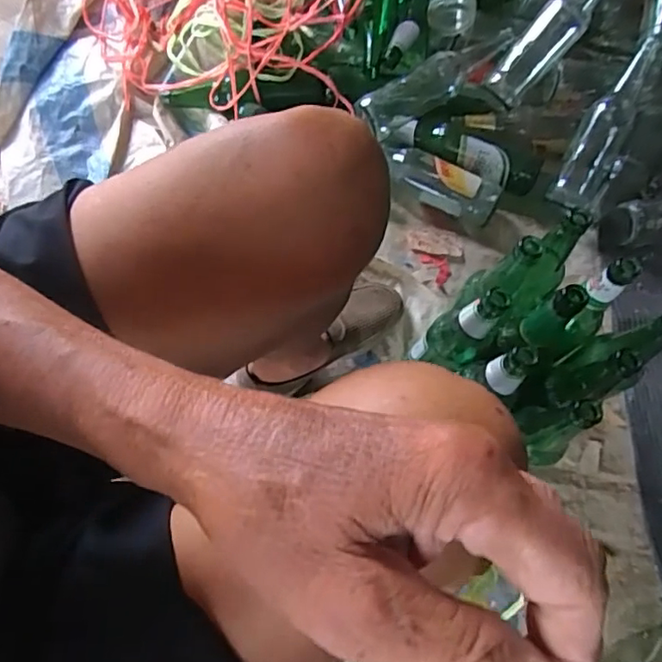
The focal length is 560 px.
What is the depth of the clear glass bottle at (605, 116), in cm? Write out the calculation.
Edge pixels: (647, 38), (569, 211)
Real size ≈ 29.5 cm
Size in the image = √((647 - 569)² + (211 - 38)²) = 190 px
Depth = focal length × real size / size in the image = 560 × 29.5 / 190 = 86.9 cm
